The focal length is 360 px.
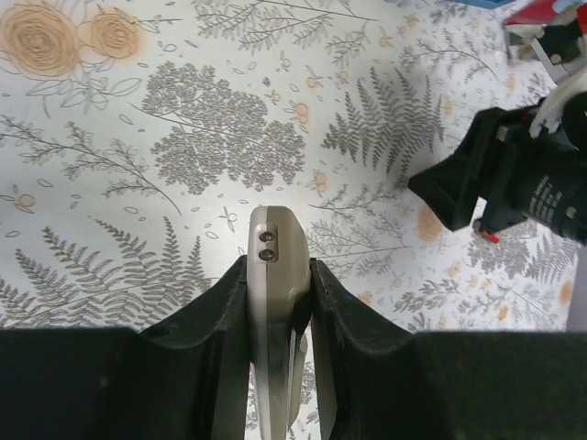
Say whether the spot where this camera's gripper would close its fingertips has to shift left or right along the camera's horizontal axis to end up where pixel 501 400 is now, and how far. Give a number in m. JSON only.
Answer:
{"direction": "right", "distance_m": 0.020}

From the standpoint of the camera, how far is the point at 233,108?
26.6 cm

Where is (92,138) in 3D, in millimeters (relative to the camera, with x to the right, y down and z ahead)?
(-122, -53, 224)

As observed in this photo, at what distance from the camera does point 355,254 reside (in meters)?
0.34

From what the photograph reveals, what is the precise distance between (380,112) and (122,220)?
0.790 feet

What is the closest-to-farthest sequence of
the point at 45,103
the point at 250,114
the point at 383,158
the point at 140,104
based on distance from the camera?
1. the point at 45,103
2. the point at 140,104
3. the point at 250,114
4. the point at 383,158

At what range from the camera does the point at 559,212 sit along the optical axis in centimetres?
23.8

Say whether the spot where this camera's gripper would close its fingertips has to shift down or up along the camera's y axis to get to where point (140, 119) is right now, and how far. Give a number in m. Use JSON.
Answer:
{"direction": "up", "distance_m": 0.087}

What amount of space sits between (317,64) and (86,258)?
0.747 feet

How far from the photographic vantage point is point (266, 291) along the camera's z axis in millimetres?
108

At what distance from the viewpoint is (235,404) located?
92 mm

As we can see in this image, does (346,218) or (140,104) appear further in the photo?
(346,218)

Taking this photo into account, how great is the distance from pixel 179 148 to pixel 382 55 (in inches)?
8.10

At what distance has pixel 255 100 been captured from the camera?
273 mm

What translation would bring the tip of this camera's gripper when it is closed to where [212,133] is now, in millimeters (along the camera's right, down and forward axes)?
(-52, -83, 111)

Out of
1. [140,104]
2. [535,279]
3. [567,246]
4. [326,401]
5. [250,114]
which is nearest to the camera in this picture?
[326,401]

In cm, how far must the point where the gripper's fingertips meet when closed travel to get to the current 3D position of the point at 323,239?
17.7

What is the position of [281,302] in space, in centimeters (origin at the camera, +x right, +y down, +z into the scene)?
(-0.2, 2.4, 10.8)

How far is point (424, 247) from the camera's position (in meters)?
0.39

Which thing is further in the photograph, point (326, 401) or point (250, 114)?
point (250, 114)

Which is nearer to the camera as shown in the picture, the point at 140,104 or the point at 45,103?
the point at 45,103

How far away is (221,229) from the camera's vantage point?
0.902 feet

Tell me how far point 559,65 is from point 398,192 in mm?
164

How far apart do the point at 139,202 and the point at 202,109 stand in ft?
0.26

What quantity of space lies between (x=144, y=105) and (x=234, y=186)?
8.3 cm

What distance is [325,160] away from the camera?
0.31 m

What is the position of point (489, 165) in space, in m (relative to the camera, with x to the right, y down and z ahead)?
(0.150, -0.043, 0.263)
